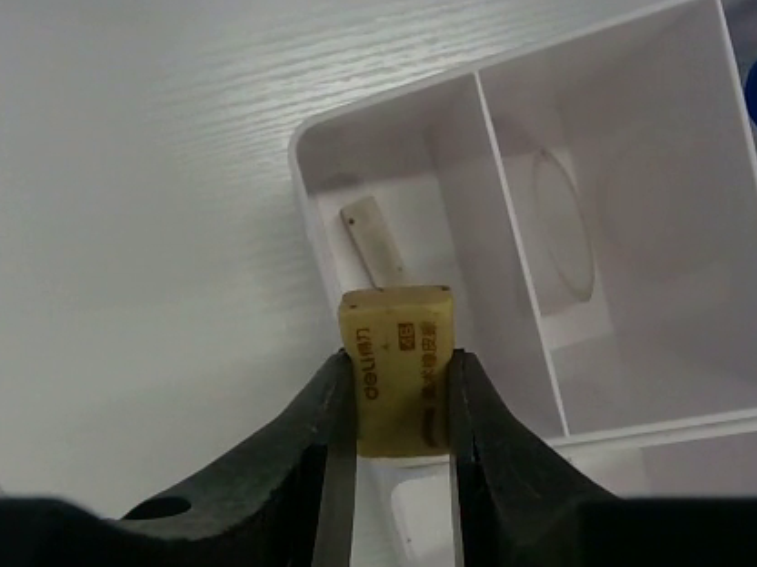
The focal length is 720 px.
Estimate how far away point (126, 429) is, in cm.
25.1
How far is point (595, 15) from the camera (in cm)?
26.7
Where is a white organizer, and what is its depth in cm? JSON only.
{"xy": [748, 308], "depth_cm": 17.4}
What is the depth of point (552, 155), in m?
0.262
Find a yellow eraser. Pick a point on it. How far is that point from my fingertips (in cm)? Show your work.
Where the fingertips would meet: at (406, 370), depth ≈ 14.9 cm
Yellow eraser: at (397, 331), depth ≈ 14.2 cm
Ahead = object depth - fingertip depth = 14.2 - 14.9 = -0.7 cm
Right of the fingertips ≈ -0.1 cm
Down from the fingertips ≈ -0.9 cm
Total distance = sqrt(ahead^2 + right^2 + down^2) = sqrt((-0.7)^2 + (-0.1)^2 + (-0.9)^2) = 1.1 cm
